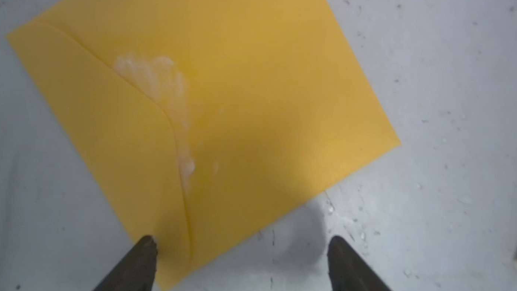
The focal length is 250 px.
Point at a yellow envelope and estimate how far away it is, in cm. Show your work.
Position in the image: (192, 66)
Edges: (83, 160), (329, 8)
Apparent size = sqrt((329 - 83)**2 + (160 - 8)**2) = 289 px
Real size ~ 11.0 cm
Depth = focal length * real size / apparent size = 250 * 11.0 / 289 = 9.5 cm
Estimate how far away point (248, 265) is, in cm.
10.2
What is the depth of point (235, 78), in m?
0.10
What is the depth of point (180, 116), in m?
0.10
